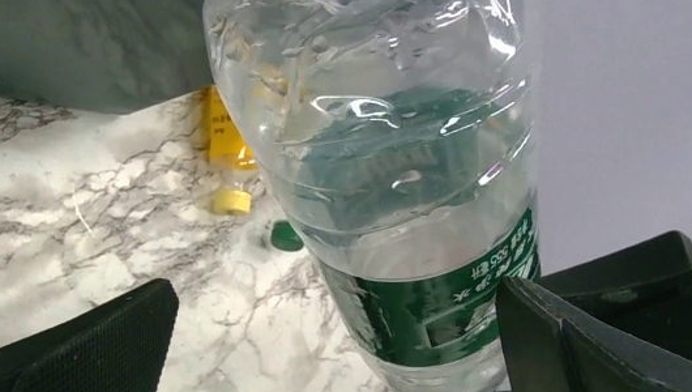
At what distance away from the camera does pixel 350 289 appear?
14.3cm

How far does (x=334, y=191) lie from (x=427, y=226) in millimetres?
23

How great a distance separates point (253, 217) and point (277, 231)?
2.6cm

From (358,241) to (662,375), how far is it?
66mm

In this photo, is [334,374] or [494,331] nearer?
[494,331]

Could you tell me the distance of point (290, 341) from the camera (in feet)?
1.780

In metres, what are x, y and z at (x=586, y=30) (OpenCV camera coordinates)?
(0.331, -0.226, 0.773)

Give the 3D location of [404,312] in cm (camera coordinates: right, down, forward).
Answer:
(1.5, 3.0, 14.4)

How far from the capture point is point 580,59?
2.564 ft

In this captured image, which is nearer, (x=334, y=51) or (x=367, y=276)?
(x=334, y=51)

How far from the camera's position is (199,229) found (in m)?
0.482

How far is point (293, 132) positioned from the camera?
0.352ft

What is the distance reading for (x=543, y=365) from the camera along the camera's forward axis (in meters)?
0.113

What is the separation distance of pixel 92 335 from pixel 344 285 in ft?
0.200

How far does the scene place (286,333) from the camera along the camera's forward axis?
54.0 cm

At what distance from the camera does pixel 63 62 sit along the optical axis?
406 millimetres

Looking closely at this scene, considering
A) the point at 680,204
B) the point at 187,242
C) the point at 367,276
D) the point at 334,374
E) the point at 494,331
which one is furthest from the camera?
the point at 680,204

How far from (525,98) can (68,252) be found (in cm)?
35.5

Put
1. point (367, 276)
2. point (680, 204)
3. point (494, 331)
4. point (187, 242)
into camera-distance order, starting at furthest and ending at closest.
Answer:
point (680, 204), point (187, 242), point (494, 331), point (367, 276)

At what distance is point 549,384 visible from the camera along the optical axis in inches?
4.32

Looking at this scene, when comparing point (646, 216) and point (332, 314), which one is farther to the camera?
point (646, 216)

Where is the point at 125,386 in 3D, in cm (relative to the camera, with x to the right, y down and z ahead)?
(-4.6, 4.0, 11.8)

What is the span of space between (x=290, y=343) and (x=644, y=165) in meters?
0.538
